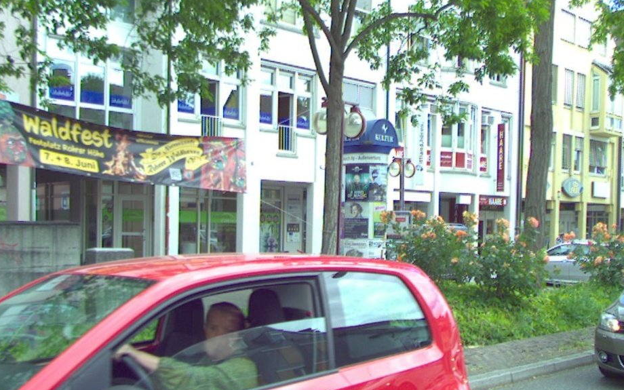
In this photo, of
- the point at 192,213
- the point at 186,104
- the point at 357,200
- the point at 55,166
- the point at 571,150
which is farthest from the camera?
the point at 571,150

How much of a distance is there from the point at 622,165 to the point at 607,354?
38.1 m

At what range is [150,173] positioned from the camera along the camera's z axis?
6.89m

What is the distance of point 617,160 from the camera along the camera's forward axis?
4230 cm

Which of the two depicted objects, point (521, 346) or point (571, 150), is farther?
point (571, 150)

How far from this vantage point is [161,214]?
1954cm

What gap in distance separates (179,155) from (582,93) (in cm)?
3588

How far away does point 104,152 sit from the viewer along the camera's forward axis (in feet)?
21.7

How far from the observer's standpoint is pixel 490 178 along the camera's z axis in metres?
32.5

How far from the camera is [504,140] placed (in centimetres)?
3271

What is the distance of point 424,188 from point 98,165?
23569 mm

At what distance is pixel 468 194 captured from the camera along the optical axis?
3031 centimetres

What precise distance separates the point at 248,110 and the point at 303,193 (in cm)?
618

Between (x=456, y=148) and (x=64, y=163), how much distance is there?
25195mm

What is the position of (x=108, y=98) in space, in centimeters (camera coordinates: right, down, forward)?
(-605, -277, 1955)

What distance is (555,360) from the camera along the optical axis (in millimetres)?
8451

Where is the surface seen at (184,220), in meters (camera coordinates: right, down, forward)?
(-4.50, 0.85, 23.30)

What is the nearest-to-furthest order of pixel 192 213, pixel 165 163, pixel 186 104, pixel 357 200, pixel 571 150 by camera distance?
pixel 165 163 → pixel 357 200 → pixel 186 104 → pixel 192 213 → pixel 571 150

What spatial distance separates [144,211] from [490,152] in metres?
17.2

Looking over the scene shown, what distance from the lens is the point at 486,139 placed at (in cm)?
3276

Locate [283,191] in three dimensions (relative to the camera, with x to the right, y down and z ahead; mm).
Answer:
(-1181, -131, 26694)

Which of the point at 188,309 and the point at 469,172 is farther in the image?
the point at 469,172
